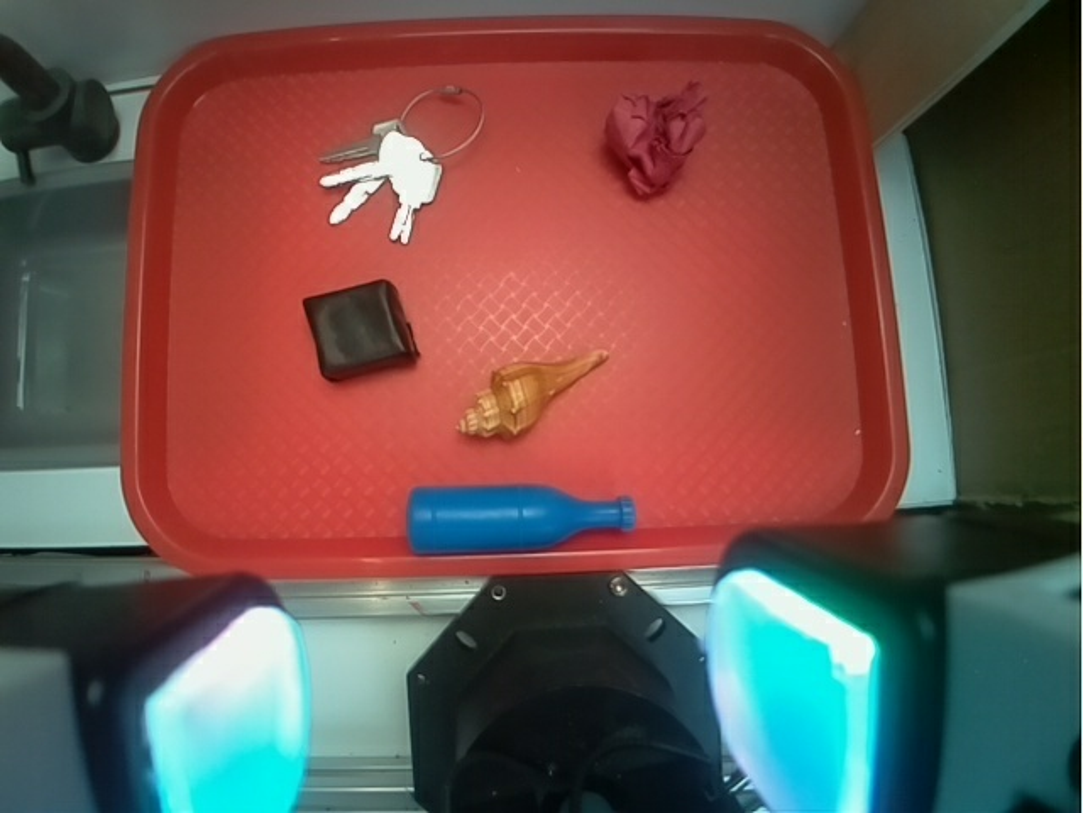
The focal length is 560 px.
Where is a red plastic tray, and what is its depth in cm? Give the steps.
Position in the image: (742, 405)
Edge pixels: (128, 308), (889, 283)
Size in pixels = sqrt((889 - 128)**2 + (308 - 283)**2) = 761 px
Real size ~ 40.5 cm
Depth = focal length * real size / size in pixels = 560 * 40.5 / 761 = 29.8 cm
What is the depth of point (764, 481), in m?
0.299
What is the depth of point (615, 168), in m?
0.310
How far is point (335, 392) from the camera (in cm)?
29.3
